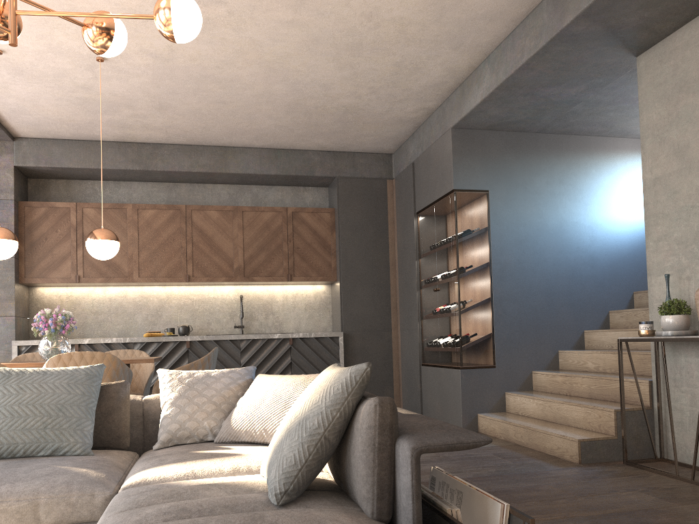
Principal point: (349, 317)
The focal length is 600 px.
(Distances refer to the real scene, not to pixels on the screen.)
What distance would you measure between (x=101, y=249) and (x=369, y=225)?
3.36m

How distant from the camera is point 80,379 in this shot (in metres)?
2.86

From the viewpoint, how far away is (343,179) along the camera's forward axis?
6.98 meters

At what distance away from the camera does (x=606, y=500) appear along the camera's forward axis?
10.1 feet

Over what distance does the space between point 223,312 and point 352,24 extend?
382 centimetres

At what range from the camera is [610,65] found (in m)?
4.29

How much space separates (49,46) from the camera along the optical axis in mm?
4376

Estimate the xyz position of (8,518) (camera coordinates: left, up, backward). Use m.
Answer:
(1.22, -0.72, -2.15)

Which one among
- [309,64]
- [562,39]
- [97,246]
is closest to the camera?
[562,39]

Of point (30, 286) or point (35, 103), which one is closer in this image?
point (35, 103)

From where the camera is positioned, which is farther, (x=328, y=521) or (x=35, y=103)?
(x=35, y=103)

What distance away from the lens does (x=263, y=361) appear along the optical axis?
661cm

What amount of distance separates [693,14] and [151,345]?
5.41 meters

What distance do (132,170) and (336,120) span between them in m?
2.29

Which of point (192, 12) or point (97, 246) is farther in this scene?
point (97, 246)

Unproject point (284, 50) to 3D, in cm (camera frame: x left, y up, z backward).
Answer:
(49, 201, -454)

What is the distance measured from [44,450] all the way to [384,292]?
189 inches

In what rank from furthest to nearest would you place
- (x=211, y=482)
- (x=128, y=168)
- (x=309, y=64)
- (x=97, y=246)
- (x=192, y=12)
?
(x=128, y=168) → (x=309, y=64) → (x=97, y=246) → (x=192, y=12) → (x=211, y=482)

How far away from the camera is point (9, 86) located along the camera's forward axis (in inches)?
198

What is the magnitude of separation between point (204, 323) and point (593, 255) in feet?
14.0

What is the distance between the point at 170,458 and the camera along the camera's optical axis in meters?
2.55

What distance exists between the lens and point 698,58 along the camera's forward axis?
144 inches

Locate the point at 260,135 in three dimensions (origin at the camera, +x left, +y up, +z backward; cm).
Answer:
(94, 193, -639)
